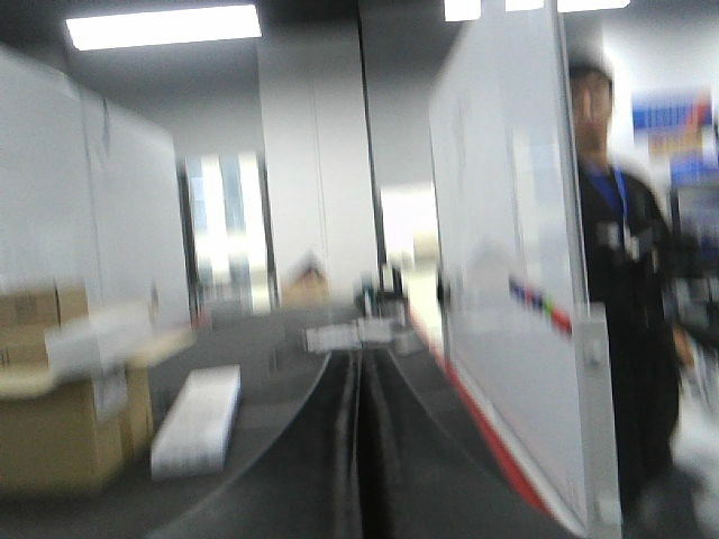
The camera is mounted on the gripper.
Q: Say the depth of the spot at column 491, row 83. Use millimeters.
A: About 1082 millimeters
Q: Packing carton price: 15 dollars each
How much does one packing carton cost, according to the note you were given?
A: 15 dollars
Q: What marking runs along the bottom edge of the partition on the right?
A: A red stripe
Q: what depth is the white panel at column 506, row 225 at
Use millimeters.
A: About 1051 millimeters
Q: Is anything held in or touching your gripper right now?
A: No, I can't see anything held in or touching my gripper.
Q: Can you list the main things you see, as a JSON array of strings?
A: ["person", "white partition", "cardboard boxes", "ceiling lights", "dark gripper"]
